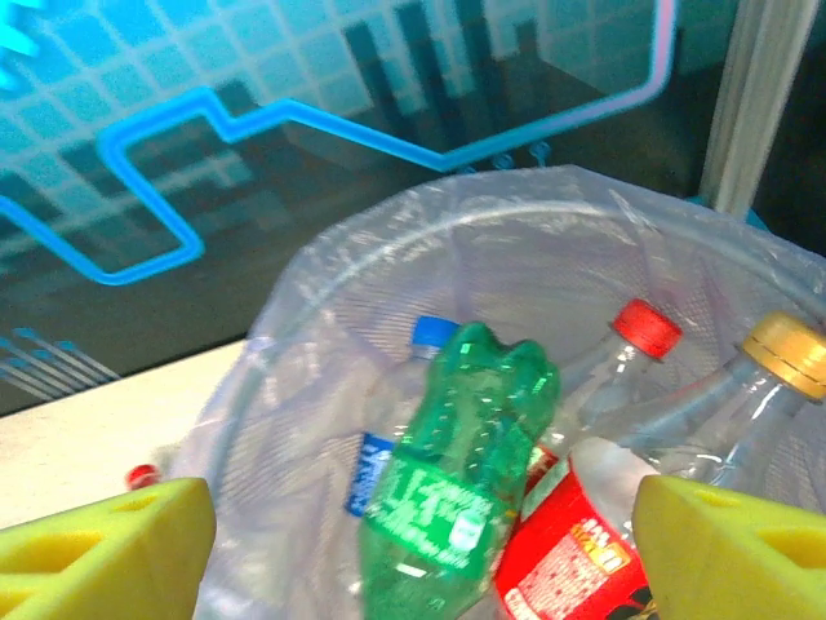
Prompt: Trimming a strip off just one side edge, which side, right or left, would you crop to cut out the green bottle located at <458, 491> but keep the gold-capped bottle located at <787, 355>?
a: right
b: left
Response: b

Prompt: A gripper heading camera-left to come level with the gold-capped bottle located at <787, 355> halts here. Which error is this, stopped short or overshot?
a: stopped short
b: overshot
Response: b

